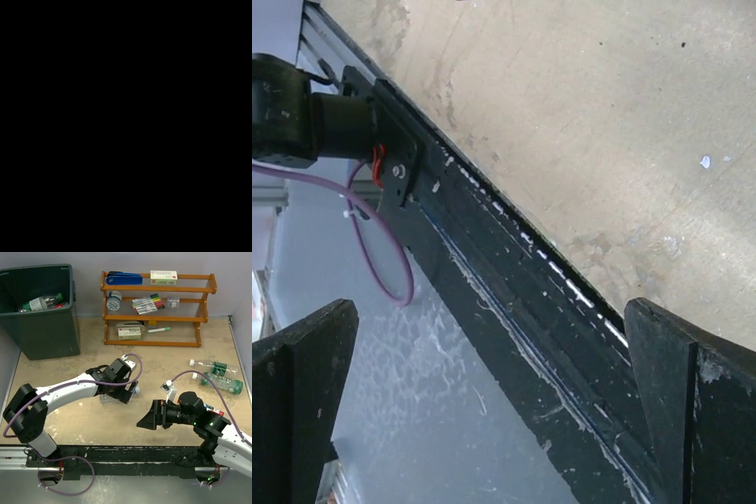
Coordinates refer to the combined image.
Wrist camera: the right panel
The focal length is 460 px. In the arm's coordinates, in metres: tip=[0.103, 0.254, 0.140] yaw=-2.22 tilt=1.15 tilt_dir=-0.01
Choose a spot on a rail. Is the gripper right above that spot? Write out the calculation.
Rail: at (504, 285)
Spot straight below the gripper: (696, 277)
Error right in the image ≈ -0.146 m
Error up in the image ≈ -0.018 m
Image right, in the arm's axes = (cos(yaw), sin(yaw)) = (cos(-2.22), sin(-2.22)) = (-0.605, -0.797)
Image up, in the arm's axes = (-sin(yaw), cos(yaw)) = (0.797, -0.605)
Move = error right * image right + error up * image up = -0.146 * (-0.605, -0.797) + (-0.018) * (0.797, -0.605) = (0.074, 0.127) m
Target = tip + move = (0.103, 0.254) + (0.074, 0.127) = (0.177, 0.381) m
Length of the move = sqrt(0.074^2 + 0.127^2) = 0.147 m
Lined up (within 0.02 m)? 0.147 >= 0.02, so no
